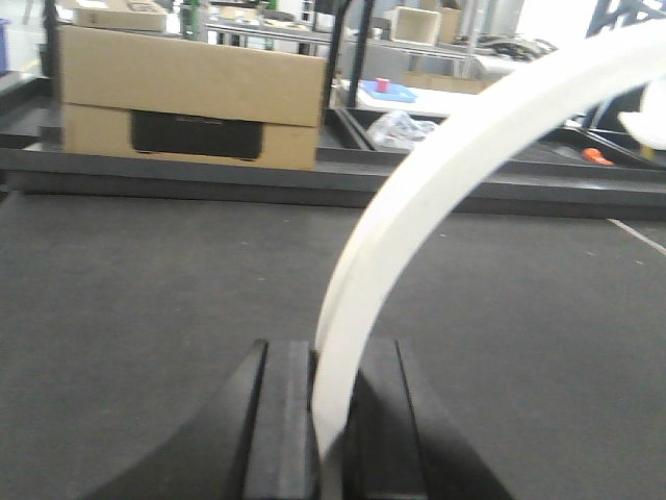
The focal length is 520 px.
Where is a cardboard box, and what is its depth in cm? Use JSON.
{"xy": [144, 96], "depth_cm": 91.2}
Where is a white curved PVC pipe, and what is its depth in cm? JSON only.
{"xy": [526, 104], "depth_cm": 8.6}
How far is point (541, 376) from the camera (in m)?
0.671
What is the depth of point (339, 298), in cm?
9.4
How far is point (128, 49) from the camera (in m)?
0.881
